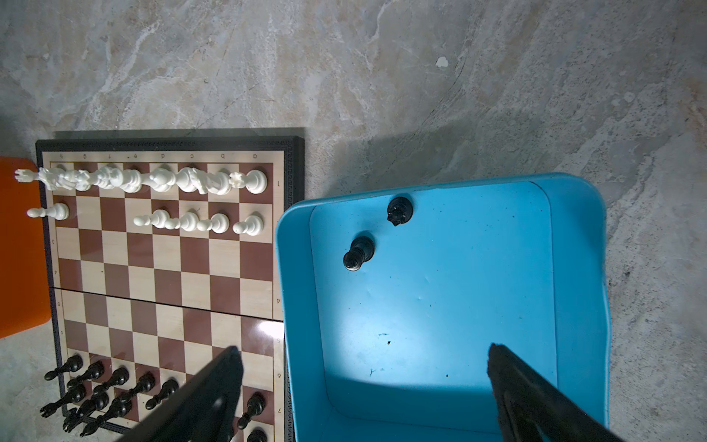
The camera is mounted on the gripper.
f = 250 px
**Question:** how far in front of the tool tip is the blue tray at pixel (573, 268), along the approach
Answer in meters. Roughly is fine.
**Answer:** approx. 0.06 m

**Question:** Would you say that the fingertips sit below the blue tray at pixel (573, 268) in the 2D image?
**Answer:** yes

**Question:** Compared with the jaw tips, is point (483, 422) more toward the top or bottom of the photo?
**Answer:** bottom

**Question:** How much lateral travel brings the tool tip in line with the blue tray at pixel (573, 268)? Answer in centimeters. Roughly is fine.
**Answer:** right 13 cm

